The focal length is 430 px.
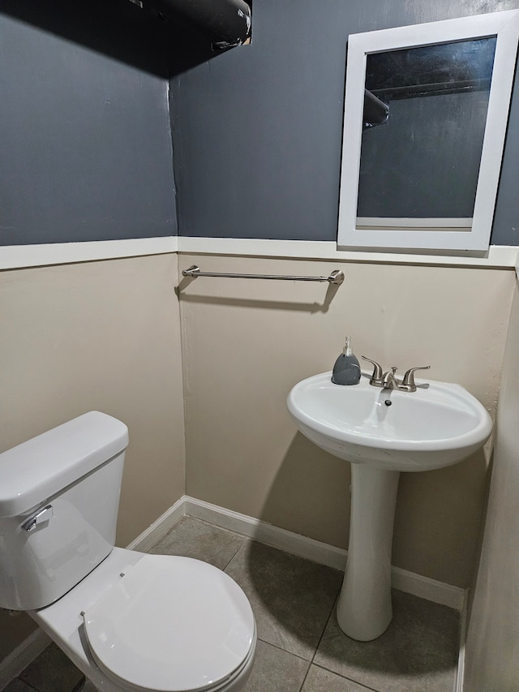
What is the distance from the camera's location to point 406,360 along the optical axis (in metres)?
1.45

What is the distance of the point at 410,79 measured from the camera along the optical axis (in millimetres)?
1257

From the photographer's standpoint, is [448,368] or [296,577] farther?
[296,577]

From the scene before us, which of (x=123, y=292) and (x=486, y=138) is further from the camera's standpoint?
(x=123, y=292)

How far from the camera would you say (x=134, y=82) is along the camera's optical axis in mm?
1439

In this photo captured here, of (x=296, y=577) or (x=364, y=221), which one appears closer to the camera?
(x=364, y=221)

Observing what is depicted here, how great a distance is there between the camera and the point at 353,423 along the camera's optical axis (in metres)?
1.40

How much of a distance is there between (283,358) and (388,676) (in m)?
1.07

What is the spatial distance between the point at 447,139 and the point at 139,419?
4.58 ft

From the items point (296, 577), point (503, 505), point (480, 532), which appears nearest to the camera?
point (503, 505)

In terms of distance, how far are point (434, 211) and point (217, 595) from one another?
124cm

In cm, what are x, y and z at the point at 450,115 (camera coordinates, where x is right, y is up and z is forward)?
(54, 66, 123)

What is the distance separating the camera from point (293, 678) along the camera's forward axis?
52.7 inches

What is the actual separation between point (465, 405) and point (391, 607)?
0.79m

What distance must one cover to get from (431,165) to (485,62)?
10.8 inches

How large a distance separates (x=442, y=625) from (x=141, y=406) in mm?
1330

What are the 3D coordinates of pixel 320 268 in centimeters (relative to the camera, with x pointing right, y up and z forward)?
(21, 27, 151)

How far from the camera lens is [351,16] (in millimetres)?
1278

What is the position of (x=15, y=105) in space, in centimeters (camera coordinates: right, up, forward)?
(-63, 62, 111)

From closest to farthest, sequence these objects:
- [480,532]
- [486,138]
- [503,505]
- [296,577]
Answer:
1. [503,505]
2. [486,138]
3. [480,532]
4. [296,577]

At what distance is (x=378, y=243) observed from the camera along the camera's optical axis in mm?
1386

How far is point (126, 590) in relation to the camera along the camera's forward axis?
1107 mm

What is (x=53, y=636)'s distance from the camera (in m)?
1.04
